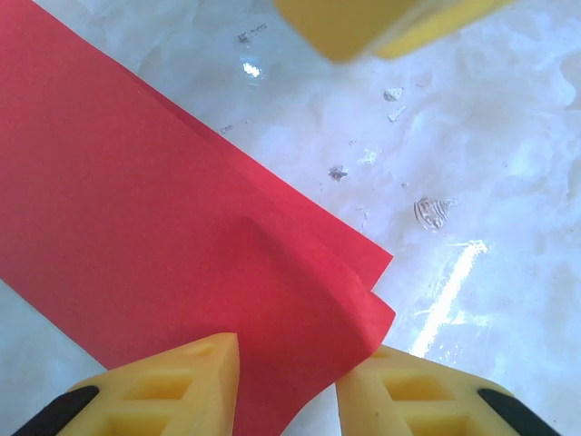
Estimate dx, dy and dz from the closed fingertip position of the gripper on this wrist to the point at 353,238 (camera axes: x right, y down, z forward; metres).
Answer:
(0.027, -0.027, 0.049)

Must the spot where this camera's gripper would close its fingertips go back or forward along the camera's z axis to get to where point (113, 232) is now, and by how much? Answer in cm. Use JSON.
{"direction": "forward", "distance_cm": 2.0}

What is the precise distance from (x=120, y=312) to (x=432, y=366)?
0.313 ft

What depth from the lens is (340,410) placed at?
88 mm

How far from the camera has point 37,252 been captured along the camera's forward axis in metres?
0.13

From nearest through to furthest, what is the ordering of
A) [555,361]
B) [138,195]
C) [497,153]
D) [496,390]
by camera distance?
1. [496,390]
2. [138,195]
3. [555,361]
4. [497,153]

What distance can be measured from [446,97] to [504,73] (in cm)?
3.3

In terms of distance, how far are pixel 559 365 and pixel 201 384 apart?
0.471ft

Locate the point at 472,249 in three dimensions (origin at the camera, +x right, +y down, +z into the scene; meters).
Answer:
(0.078, 0.012, 0.147)

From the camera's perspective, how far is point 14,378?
12.8 cm

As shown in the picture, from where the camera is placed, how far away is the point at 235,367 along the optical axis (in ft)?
0.29

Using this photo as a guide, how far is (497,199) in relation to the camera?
15.2cm

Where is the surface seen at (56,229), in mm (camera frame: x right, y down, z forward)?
(-78, 3, 122)

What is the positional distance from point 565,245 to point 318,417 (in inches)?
4.88

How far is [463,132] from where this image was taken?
0.16 m

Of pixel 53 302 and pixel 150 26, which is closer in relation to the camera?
pixel 53 302

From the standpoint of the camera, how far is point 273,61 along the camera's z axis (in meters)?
0.16

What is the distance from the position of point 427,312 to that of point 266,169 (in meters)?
0.09

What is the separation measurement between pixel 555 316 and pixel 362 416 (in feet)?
0.40

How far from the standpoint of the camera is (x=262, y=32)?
16.7 cm

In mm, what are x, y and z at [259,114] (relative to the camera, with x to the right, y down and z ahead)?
(-11, -47, 157)

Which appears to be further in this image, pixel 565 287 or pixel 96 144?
pixel 565 287

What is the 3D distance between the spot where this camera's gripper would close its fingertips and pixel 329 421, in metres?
0.05

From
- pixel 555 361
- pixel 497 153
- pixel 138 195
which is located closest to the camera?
pixel 138 195

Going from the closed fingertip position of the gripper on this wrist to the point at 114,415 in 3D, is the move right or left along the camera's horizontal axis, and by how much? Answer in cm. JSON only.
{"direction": "left", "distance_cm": 2.9}

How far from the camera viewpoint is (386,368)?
0.07m
